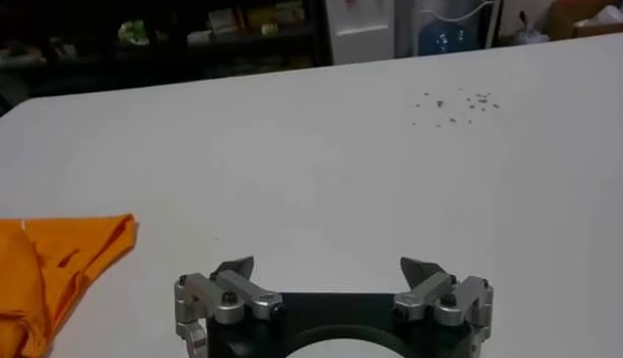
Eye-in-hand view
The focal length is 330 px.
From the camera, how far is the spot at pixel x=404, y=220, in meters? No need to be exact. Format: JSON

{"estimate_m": 0.33}

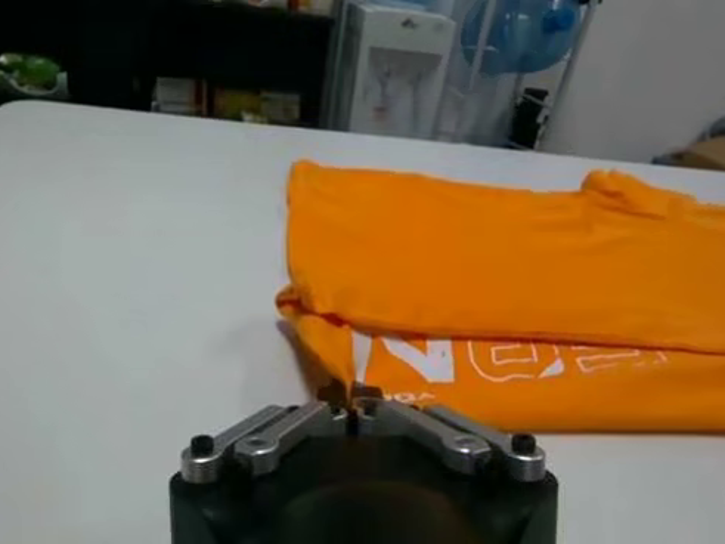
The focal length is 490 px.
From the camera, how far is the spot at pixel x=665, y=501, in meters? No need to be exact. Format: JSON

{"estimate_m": 0.22}

